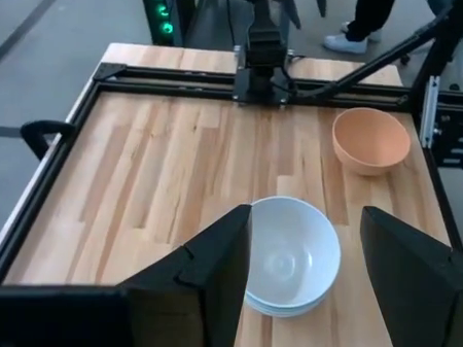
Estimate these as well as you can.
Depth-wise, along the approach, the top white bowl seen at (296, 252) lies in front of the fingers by 12.6 inches.
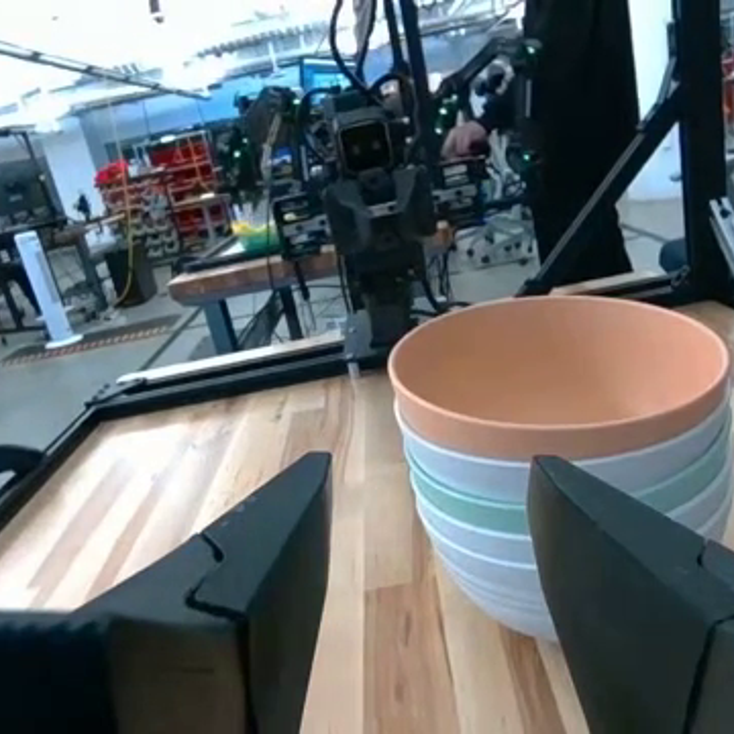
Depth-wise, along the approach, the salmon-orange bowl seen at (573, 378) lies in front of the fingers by 9.5 inches.
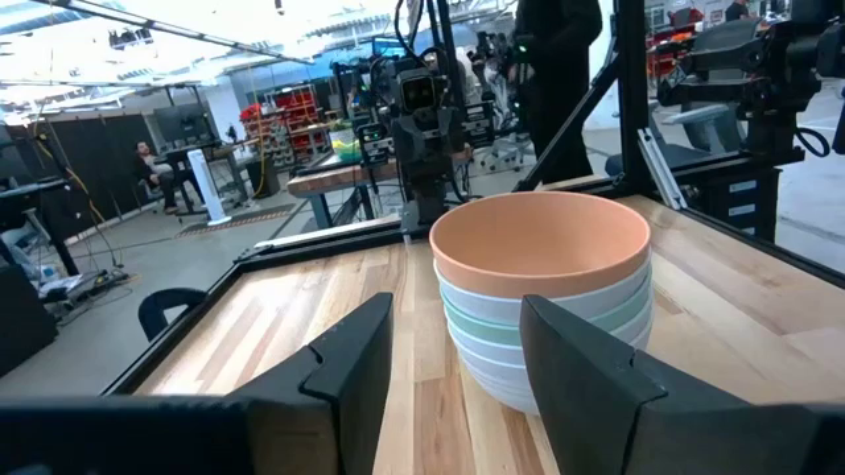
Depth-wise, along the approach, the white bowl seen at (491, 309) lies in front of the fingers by 5.4 inches.
